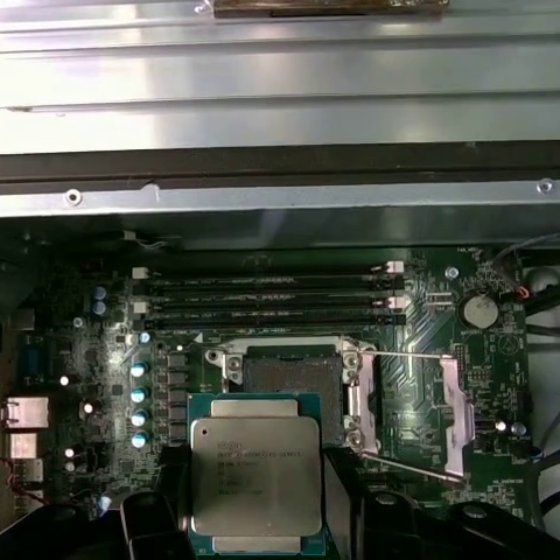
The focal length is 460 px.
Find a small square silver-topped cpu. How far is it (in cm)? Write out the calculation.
Position in the image: (256, 466)
Endpoints: (255, 418), (257, 536)
Size in pixels = sqrt((257 - 255)^2 + (536 - 418)^2) = 118 px
Real size: about 3.7 cm
Distance from the camera = focal length * real size / size in pixels = 460 * 3.7 / 118 = 14.4 cm
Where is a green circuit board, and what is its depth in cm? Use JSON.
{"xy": [175, 306], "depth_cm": 28.0}
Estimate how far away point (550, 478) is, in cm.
28.1
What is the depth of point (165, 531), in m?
0.094
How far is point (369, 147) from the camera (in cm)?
13.3
